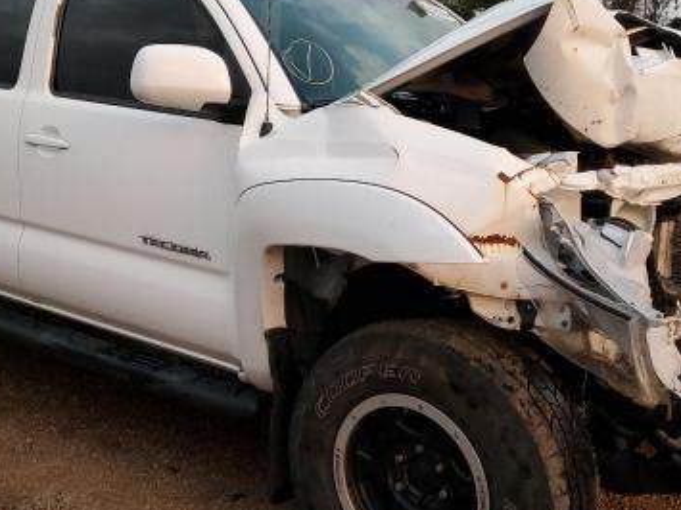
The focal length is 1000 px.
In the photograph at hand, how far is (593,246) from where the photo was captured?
8.49ft

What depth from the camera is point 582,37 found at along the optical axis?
2.73m

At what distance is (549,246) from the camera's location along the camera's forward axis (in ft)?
8.53

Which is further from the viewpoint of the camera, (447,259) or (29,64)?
(29,64)

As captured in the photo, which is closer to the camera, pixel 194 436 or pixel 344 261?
pixel 344 261

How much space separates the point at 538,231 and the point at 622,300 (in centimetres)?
29

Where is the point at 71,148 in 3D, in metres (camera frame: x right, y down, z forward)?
(-0.99, -0.39, 3.66)

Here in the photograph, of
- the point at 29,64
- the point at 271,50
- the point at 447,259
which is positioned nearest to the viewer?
the point at 447,259

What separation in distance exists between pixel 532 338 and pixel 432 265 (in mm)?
426

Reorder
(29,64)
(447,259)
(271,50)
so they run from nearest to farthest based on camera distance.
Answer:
(447,259) → (271,50) → (29,64)

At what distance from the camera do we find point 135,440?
13.9 feet

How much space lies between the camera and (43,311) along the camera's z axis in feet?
13.4

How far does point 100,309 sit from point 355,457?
123 cm

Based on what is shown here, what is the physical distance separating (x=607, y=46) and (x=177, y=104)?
4.20 feet

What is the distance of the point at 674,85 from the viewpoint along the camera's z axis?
9.59ft

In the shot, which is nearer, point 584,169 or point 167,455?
point 584,169

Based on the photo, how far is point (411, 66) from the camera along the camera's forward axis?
2.89 meters

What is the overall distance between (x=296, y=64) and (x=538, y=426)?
1.49 meters

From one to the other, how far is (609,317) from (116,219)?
182 cm

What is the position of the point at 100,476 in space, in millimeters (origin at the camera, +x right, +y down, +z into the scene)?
(-928, 857, 3862)

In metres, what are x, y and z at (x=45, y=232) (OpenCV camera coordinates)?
(-1.15, -0.09, 3.87)

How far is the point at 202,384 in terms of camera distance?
11.3 ft

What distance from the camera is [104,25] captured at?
376 centimetres
